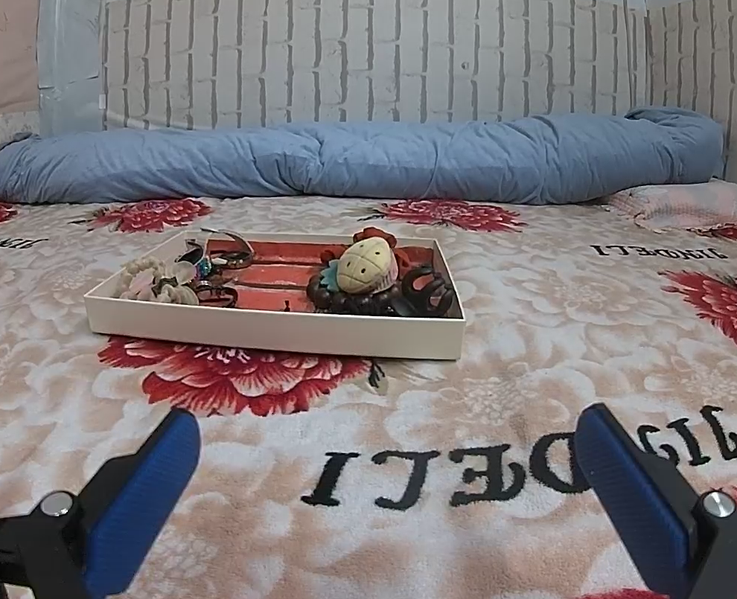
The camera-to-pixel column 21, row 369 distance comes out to 302mm.
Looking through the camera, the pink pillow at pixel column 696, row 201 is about 791mm away.
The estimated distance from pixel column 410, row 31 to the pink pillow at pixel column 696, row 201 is 932mm.
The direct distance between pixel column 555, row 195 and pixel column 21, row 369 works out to 985mm.
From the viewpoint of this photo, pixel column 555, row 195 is 929mm away.
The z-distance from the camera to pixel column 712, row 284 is 500mm.
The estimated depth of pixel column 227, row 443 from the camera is 259mm.
